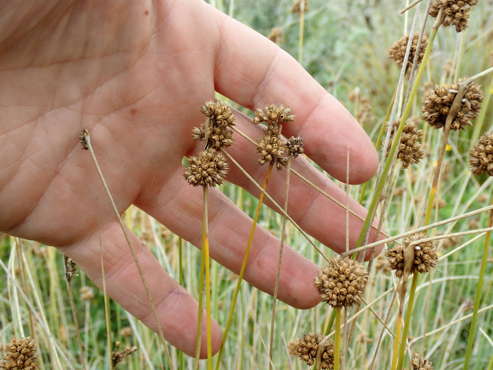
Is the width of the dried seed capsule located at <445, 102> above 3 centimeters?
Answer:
no
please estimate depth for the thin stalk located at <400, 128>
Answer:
18.6 centimeters
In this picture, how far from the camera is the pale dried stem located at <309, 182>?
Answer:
20.3 centimeters
